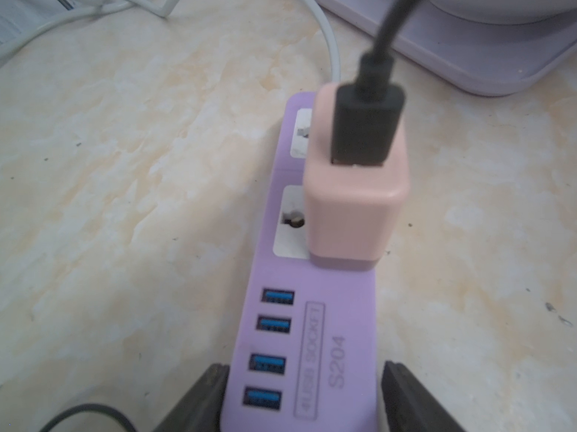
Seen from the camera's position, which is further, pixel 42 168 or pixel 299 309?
pixel 42 168

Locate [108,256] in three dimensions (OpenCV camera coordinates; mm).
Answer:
(-93, 20, 132)

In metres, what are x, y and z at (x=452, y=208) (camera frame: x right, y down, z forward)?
(0.086, -0.004, 0.128)

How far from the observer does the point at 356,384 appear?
72 millimetres

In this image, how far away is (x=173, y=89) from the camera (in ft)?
0.631

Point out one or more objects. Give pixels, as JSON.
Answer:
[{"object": "thin black cable", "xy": [384, 27]}]

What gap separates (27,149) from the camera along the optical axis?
6.85 inches

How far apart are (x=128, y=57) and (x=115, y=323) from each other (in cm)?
20.8

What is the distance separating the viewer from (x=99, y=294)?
12.3 cm

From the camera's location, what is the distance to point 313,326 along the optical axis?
8.0 cm

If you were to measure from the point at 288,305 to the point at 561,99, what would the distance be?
212 mm

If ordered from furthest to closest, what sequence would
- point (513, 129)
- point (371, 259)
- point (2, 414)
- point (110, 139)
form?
point (110, 139)
point (513, 129)
point (2, 414)
point (371, 259)

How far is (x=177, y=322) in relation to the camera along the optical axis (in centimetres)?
11.3

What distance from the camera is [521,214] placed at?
0.406 feet

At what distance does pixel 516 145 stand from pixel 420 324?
119 millimetres

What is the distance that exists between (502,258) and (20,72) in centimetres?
36.9

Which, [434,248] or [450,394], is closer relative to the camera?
[450,394]

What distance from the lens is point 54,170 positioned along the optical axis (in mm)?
163
